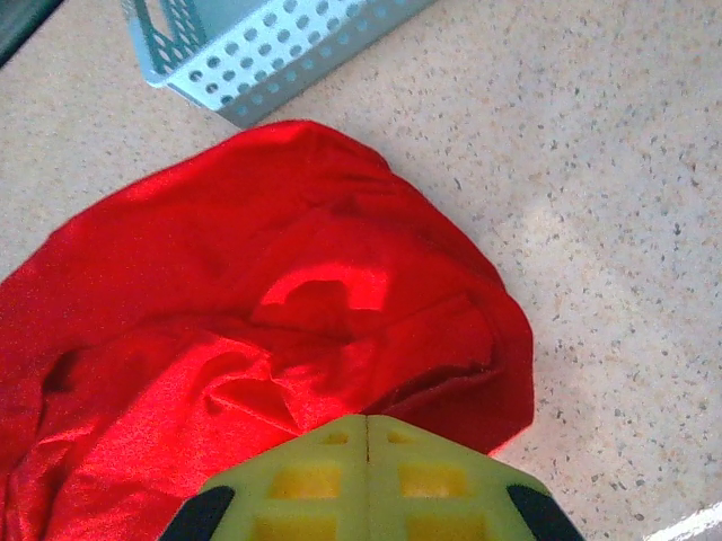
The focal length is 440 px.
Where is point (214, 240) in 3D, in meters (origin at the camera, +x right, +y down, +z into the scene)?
(-0.107, -0.025, 0.319)

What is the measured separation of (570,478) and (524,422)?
55 mm

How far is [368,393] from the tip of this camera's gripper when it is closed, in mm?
125

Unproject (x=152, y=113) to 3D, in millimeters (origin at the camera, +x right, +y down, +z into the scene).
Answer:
(-186, -144, 389)

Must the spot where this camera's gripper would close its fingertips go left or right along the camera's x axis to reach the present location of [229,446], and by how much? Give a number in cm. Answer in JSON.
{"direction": "left", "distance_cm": 8.4}

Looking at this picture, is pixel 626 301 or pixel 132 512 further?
pixel 132 512

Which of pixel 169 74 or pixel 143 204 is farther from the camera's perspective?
pixel 143 204

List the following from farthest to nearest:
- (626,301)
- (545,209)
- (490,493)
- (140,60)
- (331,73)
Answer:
(331,73)
(140,60)
(545,209)
(626,301)
(490,493)

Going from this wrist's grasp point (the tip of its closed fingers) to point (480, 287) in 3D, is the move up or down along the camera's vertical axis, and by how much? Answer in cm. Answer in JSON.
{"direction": "up", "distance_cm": 2.8}

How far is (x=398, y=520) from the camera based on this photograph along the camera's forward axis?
0.184 ft

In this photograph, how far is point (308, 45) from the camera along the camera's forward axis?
290 millimetres

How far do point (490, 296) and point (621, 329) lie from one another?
0.07 meters

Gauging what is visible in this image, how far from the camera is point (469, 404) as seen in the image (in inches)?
7.77

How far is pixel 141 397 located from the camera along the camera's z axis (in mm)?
274

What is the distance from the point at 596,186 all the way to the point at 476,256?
0.251 ft

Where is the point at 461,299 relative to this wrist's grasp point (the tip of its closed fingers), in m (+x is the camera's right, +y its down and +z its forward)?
(0.047, -0.023, 0.124)

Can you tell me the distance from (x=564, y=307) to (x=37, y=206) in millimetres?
474

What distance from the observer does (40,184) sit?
0.43 m

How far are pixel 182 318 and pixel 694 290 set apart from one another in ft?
0.99

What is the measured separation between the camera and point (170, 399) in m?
0.27

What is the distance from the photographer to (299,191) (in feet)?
0.95

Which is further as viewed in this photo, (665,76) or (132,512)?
(132,512)

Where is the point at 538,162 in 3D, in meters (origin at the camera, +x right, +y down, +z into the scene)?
(0.103, -0.066, 0.257)

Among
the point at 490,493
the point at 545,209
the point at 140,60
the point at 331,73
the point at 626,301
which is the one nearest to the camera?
the point at 490,493

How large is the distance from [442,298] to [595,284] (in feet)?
0.28

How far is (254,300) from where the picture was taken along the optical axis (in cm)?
26.4

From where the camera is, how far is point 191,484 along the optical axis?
27.9 centimetres
